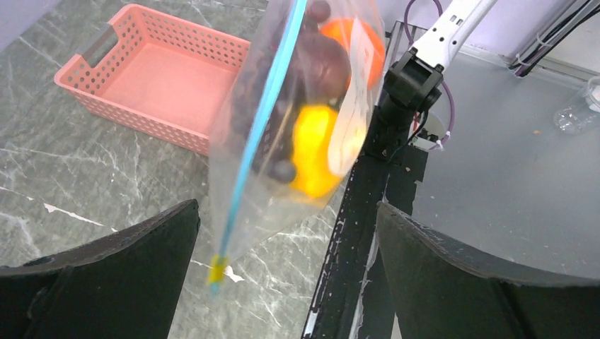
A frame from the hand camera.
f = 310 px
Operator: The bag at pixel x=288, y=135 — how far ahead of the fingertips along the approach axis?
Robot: 0.104 m
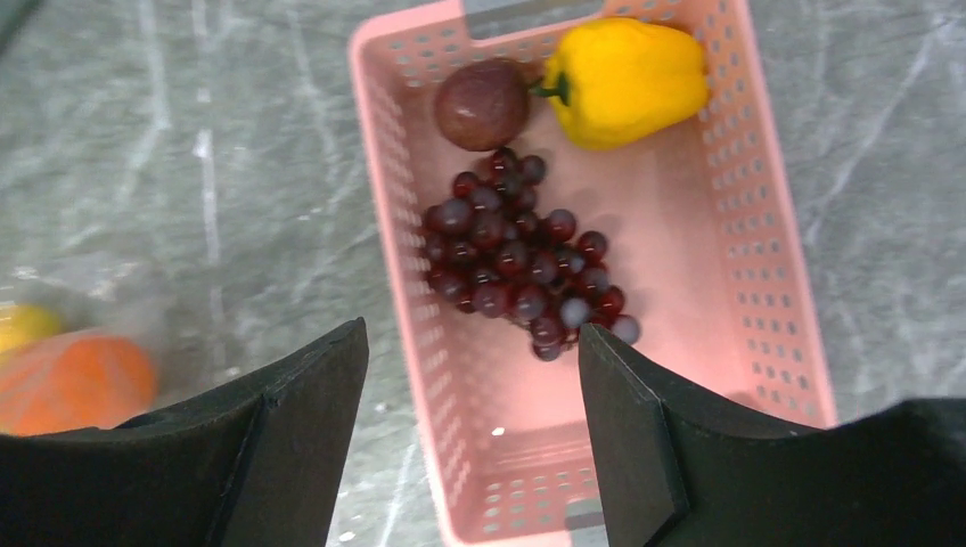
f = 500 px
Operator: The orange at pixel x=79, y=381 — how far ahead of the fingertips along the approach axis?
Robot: 0.048 m
